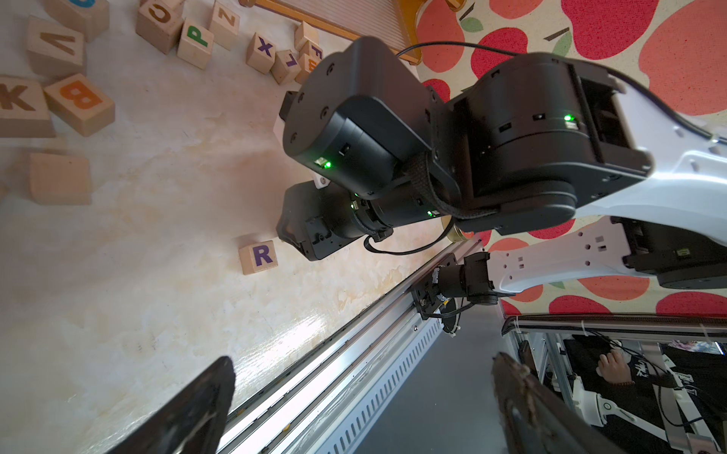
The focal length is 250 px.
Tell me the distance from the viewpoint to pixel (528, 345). 33.1 inches.
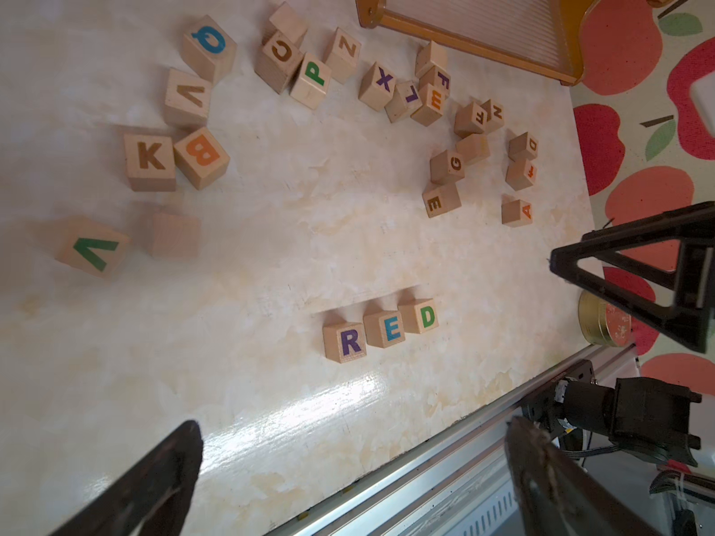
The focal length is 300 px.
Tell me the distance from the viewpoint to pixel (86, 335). 7.9 inches.
